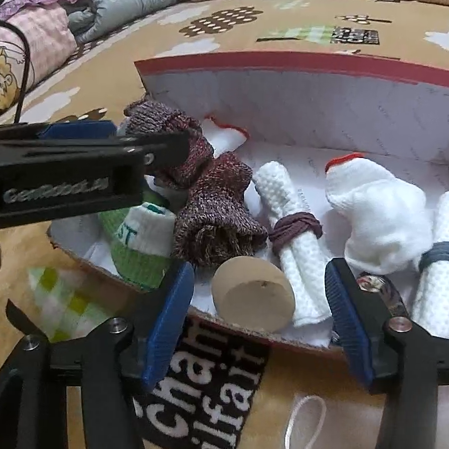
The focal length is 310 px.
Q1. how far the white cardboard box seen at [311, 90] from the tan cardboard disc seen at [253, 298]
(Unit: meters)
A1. 0.151 meters

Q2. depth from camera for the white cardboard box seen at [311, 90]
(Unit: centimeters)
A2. 21.7 centimeters

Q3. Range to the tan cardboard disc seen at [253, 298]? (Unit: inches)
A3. 5.6 inches

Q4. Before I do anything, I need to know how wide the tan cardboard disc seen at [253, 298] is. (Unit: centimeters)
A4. 4.1 centimeters

